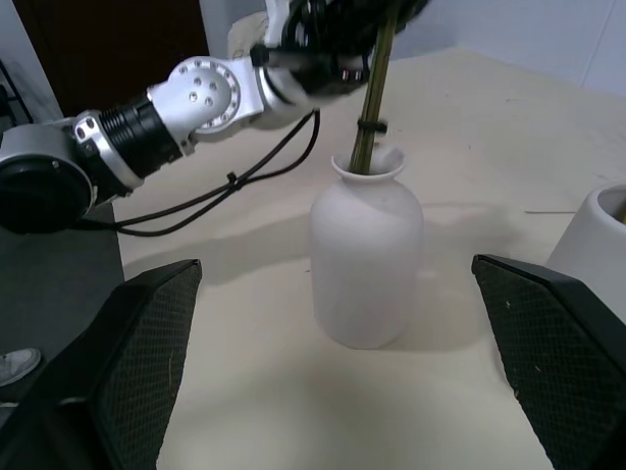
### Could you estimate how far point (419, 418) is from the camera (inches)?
9.7 in.

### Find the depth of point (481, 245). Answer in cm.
37.5 cm.

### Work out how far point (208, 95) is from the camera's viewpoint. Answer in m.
0.273 m.

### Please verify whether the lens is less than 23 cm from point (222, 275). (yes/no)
No.

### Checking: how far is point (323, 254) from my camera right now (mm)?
256 mm.

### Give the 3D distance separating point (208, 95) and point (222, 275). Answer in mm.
154 mm.

